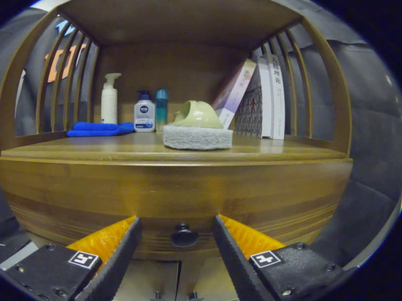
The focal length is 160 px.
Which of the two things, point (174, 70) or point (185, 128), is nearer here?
point (185, 128)

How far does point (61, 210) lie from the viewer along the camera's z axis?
0.363 ft

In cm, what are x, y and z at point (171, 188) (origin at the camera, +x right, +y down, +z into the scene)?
(-2.4, 3.7, 13.0)

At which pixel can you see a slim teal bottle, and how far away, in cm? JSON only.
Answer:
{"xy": [161, 107], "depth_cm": 42.6}

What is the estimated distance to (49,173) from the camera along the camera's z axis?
0.10m

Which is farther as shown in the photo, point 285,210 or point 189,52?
point 189,52

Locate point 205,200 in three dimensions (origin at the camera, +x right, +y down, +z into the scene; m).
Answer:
(0.005, 0.052, 0.138)

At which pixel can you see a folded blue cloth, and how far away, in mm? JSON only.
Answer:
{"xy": [99, 129], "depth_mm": 299}

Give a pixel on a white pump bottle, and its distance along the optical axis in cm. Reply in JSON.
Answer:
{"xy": [110, 98], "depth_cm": 35.0}

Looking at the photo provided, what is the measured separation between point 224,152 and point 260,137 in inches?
9.81

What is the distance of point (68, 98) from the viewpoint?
26.1 centimetres

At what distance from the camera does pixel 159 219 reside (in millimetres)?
133

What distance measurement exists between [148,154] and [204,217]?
85 mm

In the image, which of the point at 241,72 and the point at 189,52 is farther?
the point at 189,52

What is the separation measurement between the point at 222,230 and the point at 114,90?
1.420 ft

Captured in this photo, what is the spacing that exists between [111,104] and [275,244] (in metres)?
0.45

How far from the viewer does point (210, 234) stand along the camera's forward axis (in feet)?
0.48

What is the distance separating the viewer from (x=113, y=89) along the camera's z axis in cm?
35.3

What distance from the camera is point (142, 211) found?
12.9cm

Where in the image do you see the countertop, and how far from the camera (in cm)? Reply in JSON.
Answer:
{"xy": [94, 151], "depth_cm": 12.4}

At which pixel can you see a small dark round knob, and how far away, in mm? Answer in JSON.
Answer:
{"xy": [184, 235], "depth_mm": 123}

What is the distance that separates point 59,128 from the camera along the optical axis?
25.1 centimetres
